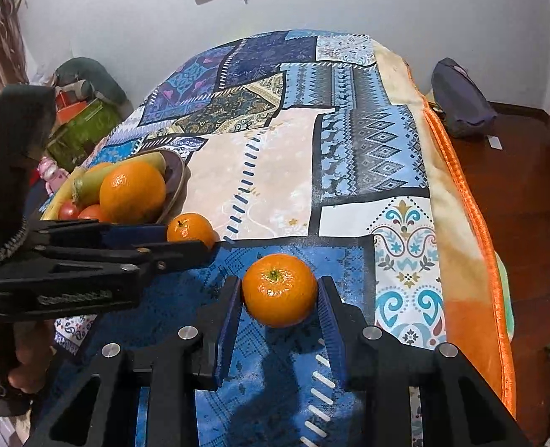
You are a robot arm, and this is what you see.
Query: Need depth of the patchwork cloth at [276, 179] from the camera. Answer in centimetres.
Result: 21.7
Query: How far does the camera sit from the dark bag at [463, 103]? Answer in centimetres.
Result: 95.3
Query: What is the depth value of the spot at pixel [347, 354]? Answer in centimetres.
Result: 7.0
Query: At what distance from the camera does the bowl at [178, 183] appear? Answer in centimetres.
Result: 25.0
